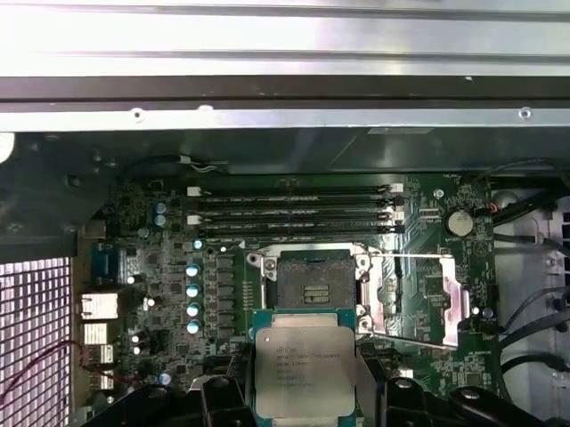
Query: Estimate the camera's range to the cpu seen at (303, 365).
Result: 149 millimetres
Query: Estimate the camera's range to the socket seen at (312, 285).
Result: 266 millimetres
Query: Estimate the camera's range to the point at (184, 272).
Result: 264 millimetres
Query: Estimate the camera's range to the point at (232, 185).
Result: 267 millimetres
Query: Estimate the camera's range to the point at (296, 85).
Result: 121 millimetres
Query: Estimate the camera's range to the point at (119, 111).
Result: 119 millimetres
